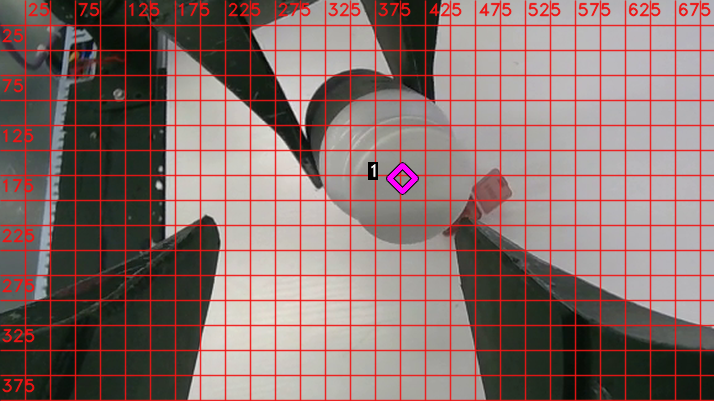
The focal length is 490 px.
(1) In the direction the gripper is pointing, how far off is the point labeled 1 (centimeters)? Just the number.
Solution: 1.3
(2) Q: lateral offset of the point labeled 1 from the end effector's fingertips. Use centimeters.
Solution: right: 2.0
